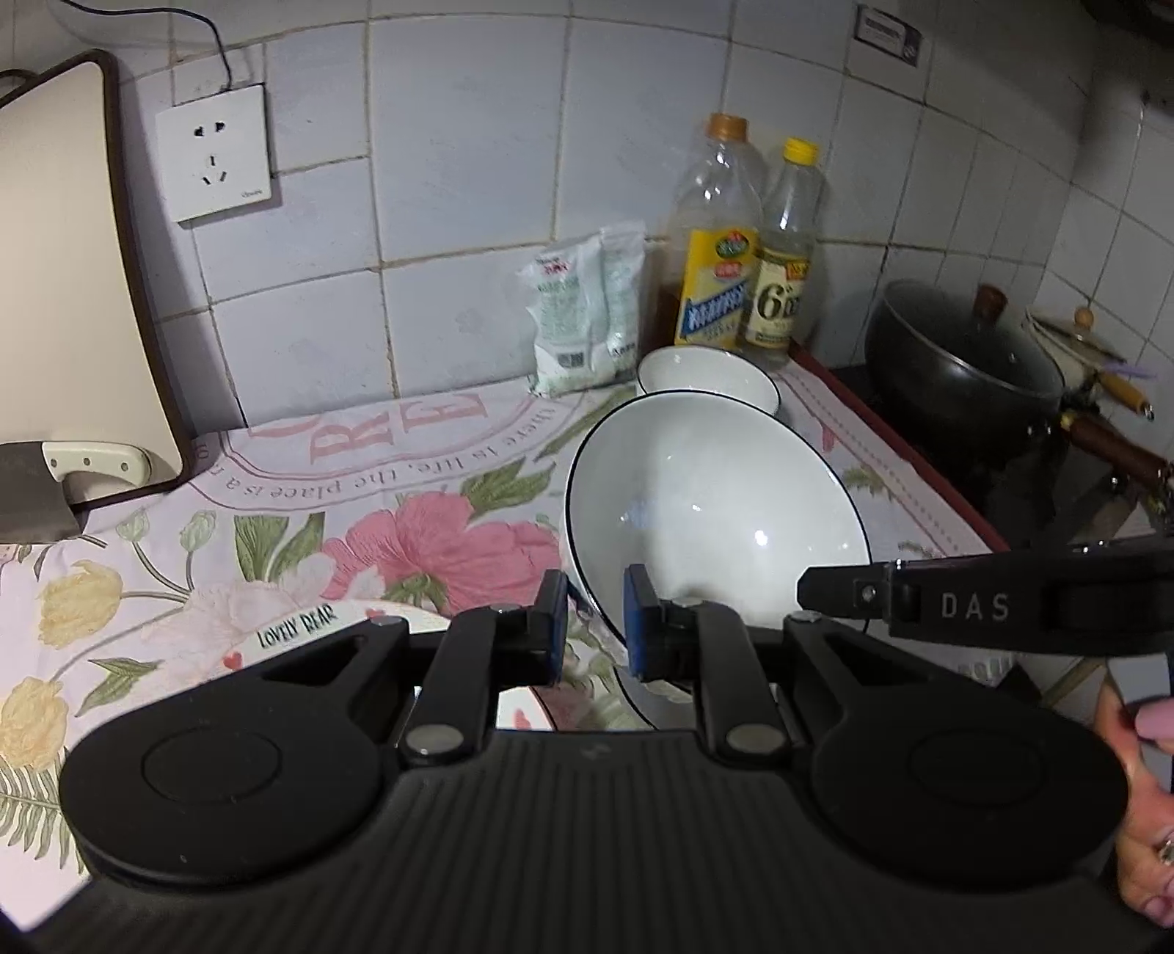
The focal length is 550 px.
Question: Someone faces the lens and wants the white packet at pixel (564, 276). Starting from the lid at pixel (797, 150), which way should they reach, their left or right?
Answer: right

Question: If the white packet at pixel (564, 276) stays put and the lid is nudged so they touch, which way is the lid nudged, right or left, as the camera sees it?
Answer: left

